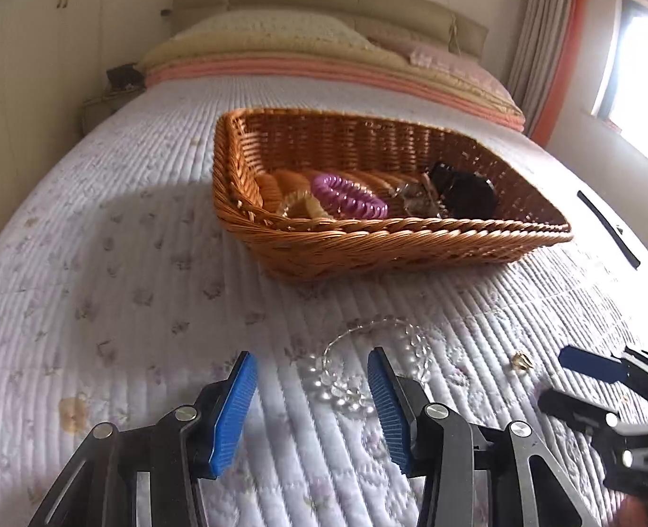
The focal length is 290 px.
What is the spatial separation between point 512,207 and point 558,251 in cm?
11.9

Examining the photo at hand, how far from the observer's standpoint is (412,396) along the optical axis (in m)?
0.082

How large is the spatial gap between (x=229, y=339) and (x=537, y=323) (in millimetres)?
224

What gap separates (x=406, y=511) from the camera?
8.9 centimetres

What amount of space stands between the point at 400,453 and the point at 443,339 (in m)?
0.109

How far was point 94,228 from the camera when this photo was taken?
0.598 feet

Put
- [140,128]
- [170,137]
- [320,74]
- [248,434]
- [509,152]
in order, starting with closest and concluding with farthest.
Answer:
1. [248,434]
2. [170,137]
3. [140,128]
4. [509,152]
5. [320,74]

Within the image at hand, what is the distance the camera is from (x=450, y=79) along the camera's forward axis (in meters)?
0.992

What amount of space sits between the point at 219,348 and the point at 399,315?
0.105 m

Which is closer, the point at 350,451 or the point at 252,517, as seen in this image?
the point at 252,517

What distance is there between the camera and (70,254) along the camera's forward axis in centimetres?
15.9

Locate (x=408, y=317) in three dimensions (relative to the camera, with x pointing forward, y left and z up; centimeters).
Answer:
(17.0, -5.1, -3.2)

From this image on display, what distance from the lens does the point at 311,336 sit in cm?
15.1

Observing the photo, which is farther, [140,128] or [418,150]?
[140,128]

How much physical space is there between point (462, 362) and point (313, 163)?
0.691 ft

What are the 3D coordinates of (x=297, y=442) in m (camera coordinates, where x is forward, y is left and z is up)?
(0.109, 0.011, -0.077)

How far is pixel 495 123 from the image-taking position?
44.99 inches

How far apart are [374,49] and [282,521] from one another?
4.053 ft

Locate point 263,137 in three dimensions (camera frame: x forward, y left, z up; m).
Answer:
(0.240, 0.053, 0.114)

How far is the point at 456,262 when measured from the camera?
20.2cm

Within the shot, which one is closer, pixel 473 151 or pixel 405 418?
pixel 405 418

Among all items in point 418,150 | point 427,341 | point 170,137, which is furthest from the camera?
point 170,137

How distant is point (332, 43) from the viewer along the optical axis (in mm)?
828
